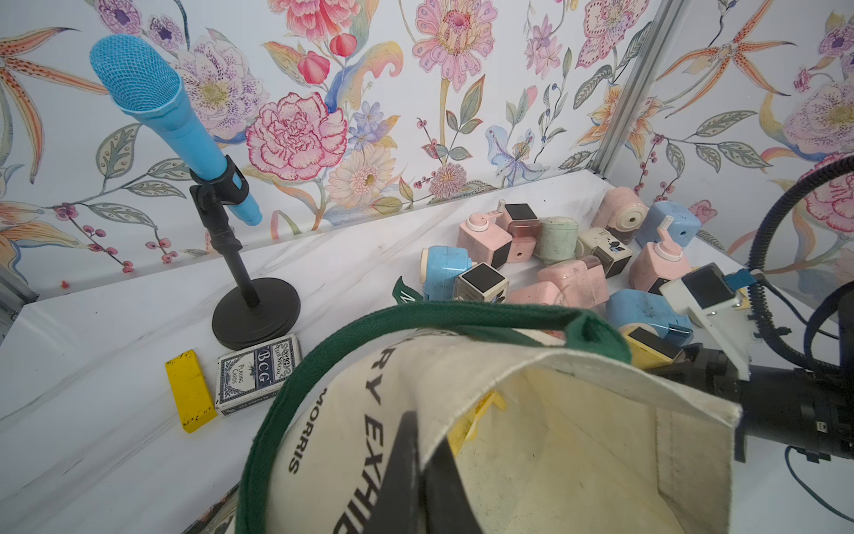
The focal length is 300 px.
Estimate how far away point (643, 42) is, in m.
0.644
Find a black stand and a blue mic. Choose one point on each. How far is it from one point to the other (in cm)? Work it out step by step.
Black stand: pixel (256, 312), depth ≈ 40.2 cm
Blue mic: pixel (143, 84), depth ≈ 21.6 cm
Offset across the image ≈ 18.7 cm
Depth offset = 40.2 − 21.6 = 18.6 cm
Total distance = √(offset across the image² + depth offset²) = √(18.7² + 18.6²) = 26.4 cm
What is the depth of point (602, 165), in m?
0.813
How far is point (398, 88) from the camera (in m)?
0.495
